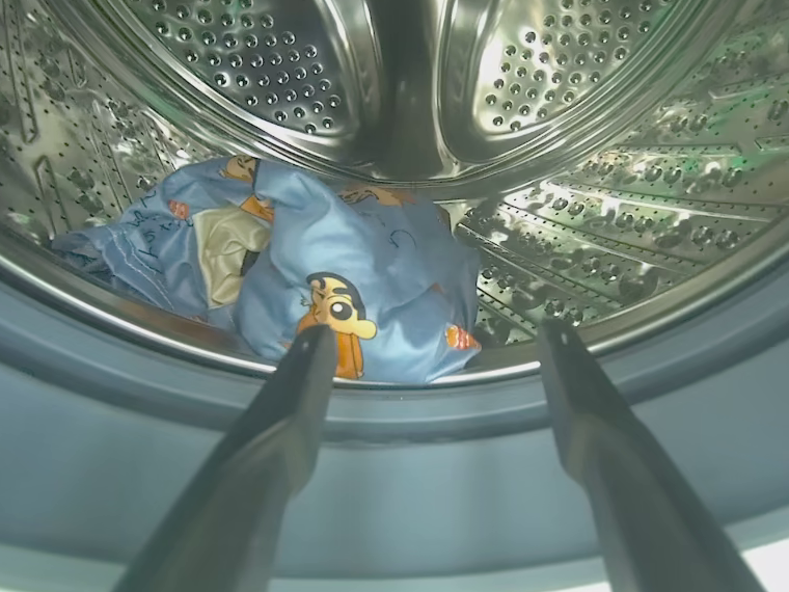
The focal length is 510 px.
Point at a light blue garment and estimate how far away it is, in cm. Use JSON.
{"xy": [364, 269], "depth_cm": 20.4}
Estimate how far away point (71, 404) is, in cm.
15.5
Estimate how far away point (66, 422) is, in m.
0.151
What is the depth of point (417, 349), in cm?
20.6
